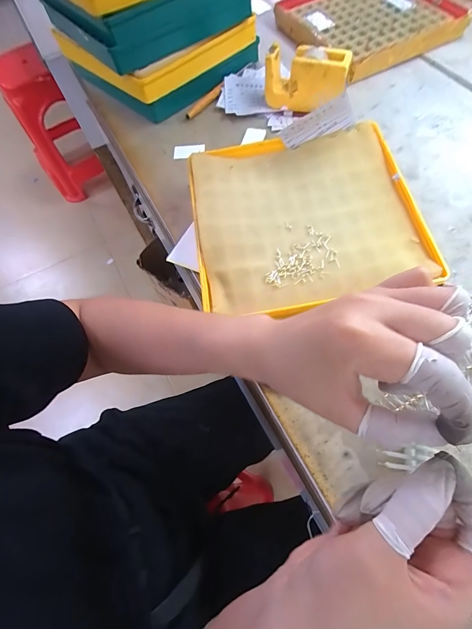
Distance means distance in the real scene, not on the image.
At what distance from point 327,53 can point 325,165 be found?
19.4 centimetres

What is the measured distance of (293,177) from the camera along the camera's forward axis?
17.41 inches

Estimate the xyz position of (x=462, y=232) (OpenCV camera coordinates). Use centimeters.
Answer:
(30.8, -10.7, 40.1)

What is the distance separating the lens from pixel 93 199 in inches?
66.18

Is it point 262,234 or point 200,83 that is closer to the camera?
point 262,234

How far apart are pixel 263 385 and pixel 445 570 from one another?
218mm

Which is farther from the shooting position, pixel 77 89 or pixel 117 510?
pixel 77 89

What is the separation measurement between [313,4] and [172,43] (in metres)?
0.40

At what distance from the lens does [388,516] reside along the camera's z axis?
0.415ft

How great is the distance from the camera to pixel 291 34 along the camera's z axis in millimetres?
687

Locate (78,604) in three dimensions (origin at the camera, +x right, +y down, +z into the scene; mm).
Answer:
(-112, 210, 211)

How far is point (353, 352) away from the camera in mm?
130

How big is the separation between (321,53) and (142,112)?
309 millimetres

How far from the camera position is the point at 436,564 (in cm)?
12.7

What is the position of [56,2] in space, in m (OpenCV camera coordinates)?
(-0.276, -0.485, 0.559)

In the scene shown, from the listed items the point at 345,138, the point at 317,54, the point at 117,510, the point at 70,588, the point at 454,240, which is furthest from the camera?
the point at 317,54

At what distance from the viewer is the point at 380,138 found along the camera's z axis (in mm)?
428

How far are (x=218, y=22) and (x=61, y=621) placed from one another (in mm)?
766

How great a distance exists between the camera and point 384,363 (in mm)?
124

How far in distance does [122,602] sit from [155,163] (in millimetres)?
591

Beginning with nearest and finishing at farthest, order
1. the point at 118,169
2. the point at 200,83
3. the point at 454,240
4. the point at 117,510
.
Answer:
the point at 117,510 < the point at 454,240 < the point at 200,83 < the point at 118,169

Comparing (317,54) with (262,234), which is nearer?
(262,234)

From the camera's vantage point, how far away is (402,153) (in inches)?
19.51
